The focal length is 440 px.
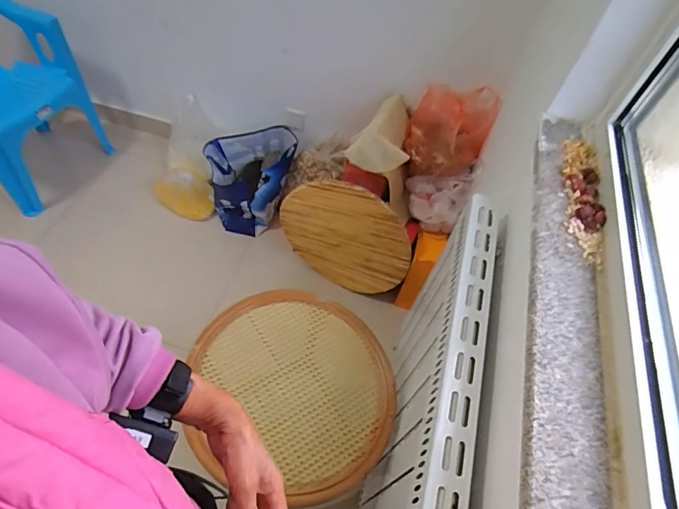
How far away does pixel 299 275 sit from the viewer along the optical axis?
175.9 centimetres

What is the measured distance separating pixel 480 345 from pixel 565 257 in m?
0.194

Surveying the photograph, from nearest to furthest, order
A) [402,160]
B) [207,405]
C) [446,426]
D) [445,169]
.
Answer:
[207,405] → [446,426] → [402,160] → [445,169]

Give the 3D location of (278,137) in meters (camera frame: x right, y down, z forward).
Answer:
(-0.253, -0.477, 1.768)

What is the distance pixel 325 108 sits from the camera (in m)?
1.663

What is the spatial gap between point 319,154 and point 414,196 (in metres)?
0.416

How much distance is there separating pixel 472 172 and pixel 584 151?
581 mm

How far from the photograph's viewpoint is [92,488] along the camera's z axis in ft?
0.613

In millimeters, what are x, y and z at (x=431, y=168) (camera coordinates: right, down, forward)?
(306, -292, 1527)

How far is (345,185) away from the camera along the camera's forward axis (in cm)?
136.1

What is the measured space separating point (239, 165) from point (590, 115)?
1.359 metres

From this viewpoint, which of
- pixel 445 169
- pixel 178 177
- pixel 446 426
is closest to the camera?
pixel 446 426

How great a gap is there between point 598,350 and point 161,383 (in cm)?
57.6

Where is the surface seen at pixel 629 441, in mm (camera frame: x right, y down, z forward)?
(348, 227, 565)

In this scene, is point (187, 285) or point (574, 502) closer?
point (574, 502)

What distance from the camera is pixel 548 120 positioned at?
964mm

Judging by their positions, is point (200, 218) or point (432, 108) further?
point (200, 218)

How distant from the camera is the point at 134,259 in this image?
1807mm

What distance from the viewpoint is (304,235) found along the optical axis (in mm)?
1583

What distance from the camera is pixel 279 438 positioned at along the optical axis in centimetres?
90.7

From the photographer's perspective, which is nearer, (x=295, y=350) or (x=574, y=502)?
(x=574, y=502)

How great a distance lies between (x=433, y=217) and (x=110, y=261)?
1.347 meters

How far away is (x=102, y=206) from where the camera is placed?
6.196ft
